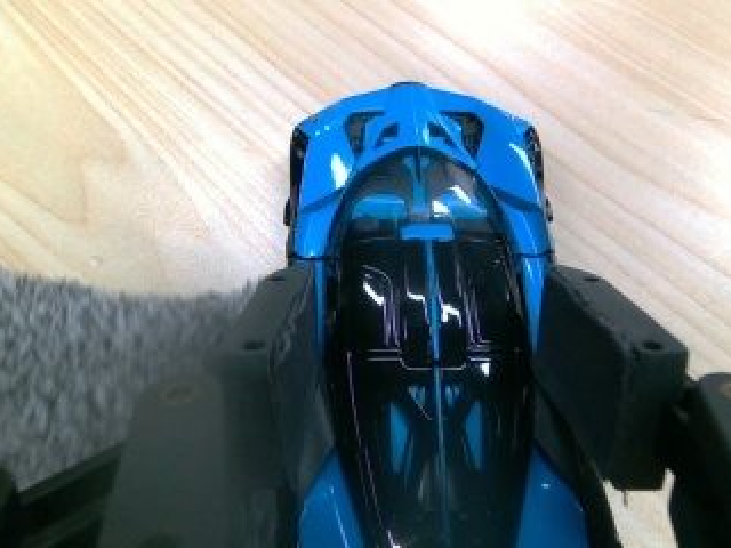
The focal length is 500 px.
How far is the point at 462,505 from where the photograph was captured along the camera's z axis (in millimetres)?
77

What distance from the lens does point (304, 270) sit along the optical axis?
0.305 feet

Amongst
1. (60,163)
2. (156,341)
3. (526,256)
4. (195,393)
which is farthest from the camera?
(60,163)

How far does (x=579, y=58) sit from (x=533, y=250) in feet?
0.37

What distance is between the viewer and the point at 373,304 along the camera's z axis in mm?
88

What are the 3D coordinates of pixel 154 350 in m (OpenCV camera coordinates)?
(-0.050, 0.018, 0.119)

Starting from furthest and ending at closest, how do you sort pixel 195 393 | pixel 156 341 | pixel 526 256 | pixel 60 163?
pixel 60 163 > pixel 156 341 > pixel 526 256 > pixel 195 393

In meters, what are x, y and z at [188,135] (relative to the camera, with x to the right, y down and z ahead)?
(-0.057, -0.044, 0.161)

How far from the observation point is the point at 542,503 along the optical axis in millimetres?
78

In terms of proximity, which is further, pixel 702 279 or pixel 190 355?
pixel 702 279

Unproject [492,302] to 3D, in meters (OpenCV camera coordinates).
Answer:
(0.022, 0.005, 0.087)

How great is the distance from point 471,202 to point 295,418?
58 millimetres

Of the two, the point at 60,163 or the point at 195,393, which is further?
the point at 60,163

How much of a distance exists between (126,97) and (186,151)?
32mm

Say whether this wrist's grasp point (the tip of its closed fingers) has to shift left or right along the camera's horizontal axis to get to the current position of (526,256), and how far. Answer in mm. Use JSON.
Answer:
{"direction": "right", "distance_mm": 19}

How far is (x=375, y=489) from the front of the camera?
79 millimetres

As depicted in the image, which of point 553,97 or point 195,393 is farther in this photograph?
point 553,97

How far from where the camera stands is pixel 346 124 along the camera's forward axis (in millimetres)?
133

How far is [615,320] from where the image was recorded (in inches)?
2.81

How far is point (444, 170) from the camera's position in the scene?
124 mm

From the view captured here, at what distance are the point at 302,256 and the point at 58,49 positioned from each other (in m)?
0.14

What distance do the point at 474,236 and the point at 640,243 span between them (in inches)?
3.13

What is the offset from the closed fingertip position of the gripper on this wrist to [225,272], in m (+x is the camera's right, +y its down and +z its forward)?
(-0.053, -0.009, 0.029)

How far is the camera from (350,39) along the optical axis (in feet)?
0.58

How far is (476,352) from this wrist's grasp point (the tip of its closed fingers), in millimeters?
30

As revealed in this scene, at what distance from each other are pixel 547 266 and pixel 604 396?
0.03 m

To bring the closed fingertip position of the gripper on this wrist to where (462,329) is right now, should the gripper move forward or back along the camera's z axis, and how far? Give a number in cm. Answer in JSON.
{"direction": "back", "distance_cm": 2.8}
